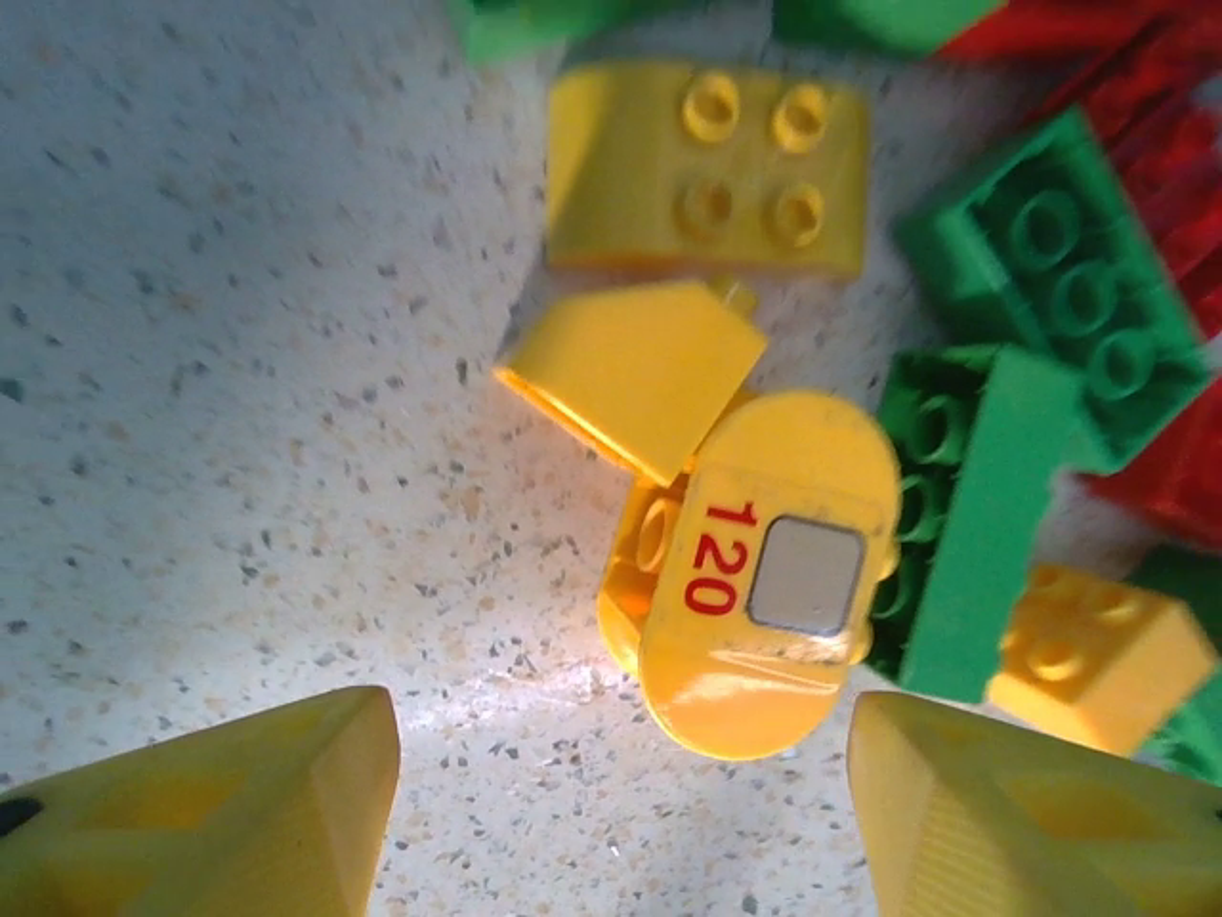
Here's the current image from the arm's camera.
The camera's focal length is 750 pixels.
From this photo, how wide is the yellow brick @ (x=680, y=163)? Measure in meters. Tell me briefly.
Looks like 0.032 m.
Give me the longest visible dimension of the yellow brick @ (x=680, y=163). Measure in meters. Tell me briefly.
0.058 m.
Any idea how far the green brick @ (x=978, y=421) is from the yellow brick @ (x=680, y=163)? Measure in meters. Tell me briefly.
Around 0.068 m, point to point.
